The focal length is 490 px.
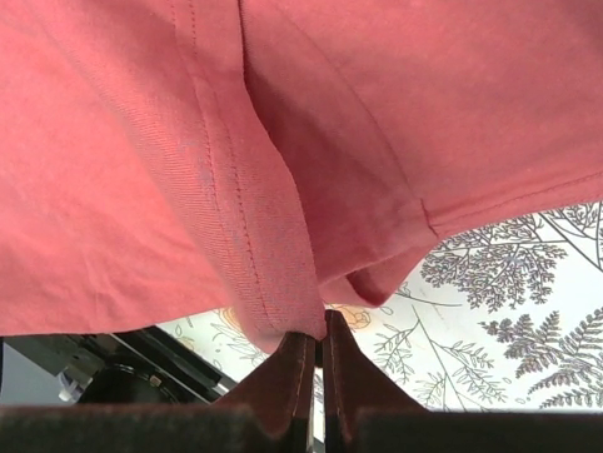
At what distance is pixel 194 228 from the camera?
0.498 ft

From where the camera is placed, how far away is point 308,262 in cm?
14.3

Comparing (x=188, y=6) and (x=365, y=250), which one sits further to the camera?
(x=365, y=250)

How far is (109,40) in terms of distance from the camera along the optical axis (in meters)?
0.16

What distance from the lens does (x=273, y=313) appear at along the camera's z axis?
0.14 m

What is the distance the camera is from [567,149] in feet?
0.52

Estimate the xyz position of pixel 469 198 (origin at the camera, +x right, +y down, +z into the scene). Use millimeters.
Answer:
(61, -10, 177)

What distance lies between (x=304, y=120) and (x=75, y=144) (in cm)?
11.6

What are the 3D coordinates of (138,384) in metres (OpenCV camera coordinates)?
(-0.105, 0.102, 0.314)

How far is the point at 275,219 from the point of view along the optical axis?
14.5 cm

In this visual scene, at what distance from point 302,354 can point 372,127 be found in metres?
0.10

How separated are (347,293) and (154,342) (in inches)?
6.42

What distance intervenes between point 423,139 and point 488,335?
107 mm

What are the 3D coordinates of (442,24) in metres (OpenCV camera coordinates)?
(0.043, -0.061, 0.150)

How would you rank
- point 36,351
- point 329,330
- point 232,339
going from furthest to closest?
point 36,351 → point 232,339 → point 329,330

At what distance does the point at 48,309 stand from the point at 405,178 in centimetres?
22.5

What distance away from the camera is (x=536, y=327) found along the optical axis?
211 mm

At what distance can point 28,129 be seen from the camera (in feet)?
0.77

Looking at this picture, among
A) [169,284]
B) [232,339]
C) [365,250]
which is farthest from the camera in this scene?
[232,339]

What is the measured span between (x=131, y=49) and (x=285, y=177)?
0.211 feet

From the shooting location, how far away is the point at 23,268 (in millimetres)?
294

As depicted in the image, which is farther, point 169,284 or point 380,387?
point 169,284

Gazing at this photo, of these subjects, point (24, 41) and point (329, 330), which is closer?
point (329, 330)
